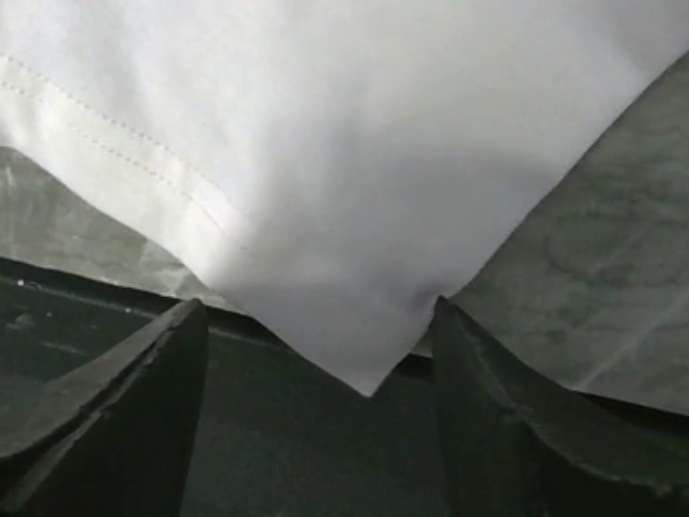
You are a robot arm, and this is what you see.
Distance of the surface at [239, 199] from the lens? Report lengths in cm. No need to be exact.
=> approximately 14 cm
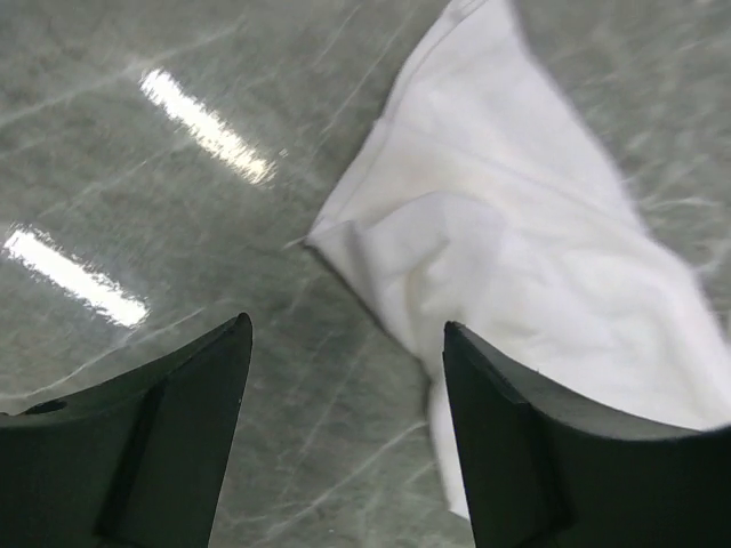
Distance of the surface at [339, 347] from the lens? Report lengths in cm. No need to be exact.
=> approximately 24 cm
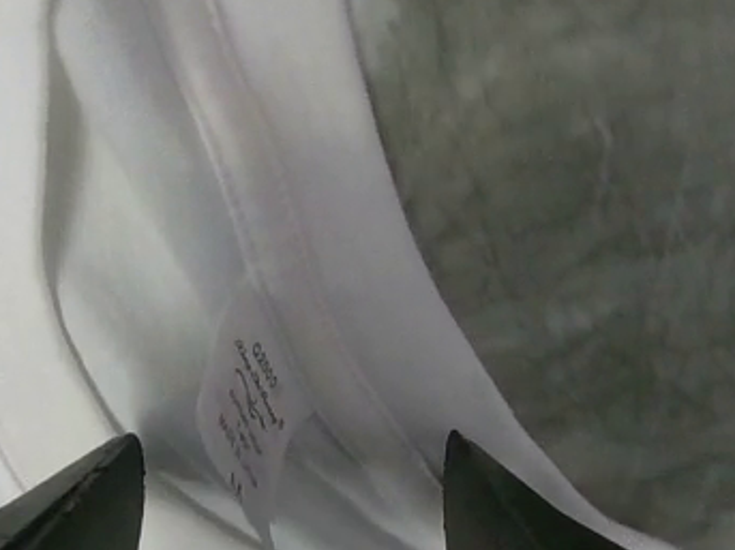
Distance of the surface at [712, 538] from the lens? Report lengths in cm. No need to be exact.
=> approximately 15 cm
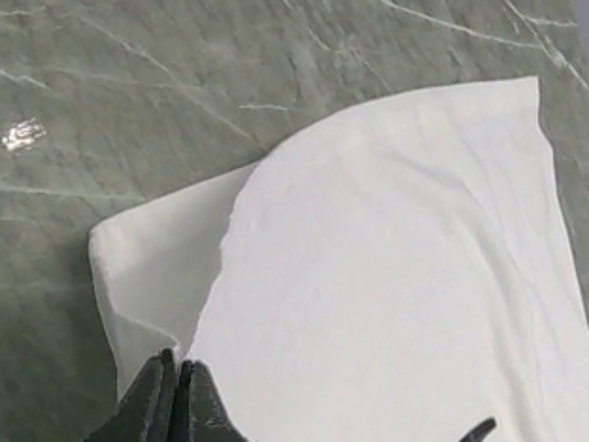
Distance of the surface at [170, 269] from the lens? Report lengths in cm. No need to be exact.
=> approximately 31 cm
